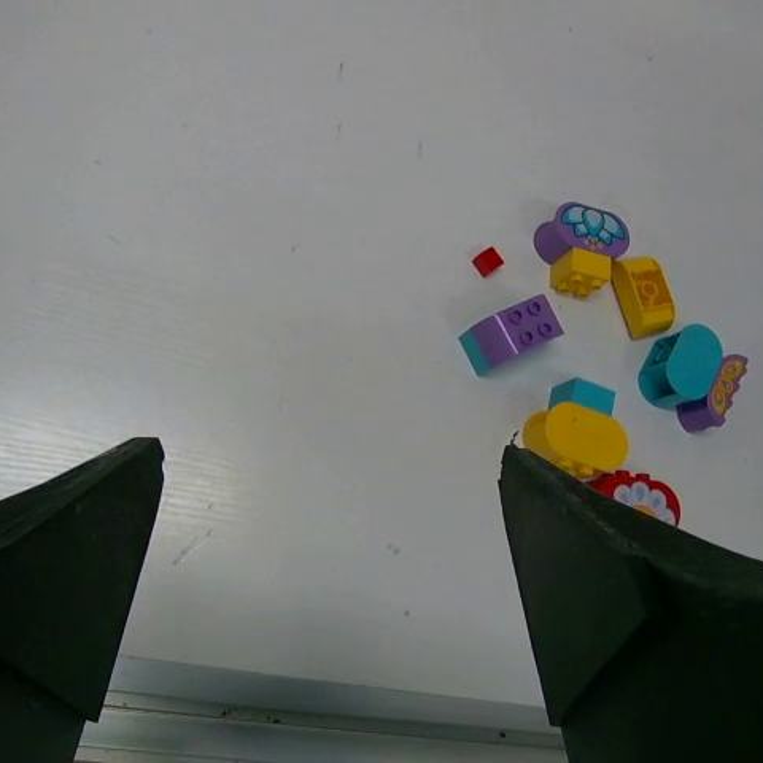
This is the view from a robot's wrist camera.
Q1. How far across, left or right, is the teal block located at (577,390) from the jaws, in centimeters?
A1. 15.7 cm to the right

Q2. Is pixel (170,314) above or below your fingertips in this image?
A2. above

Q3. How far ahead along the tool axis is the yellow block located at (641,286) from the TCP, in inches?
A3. 10.9 in

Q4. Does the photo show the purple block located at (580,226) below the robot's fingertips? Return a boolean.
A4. false

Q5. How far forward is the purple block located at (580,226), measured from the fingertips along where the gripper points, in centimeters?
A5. 30.1 cm

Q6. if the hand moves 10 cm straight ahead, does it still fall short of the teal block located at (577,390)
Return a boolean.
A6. true

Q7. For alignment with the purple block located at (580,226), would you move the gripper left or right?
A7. right

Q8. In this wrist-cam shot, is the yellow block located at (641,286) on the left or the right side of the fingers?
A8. right

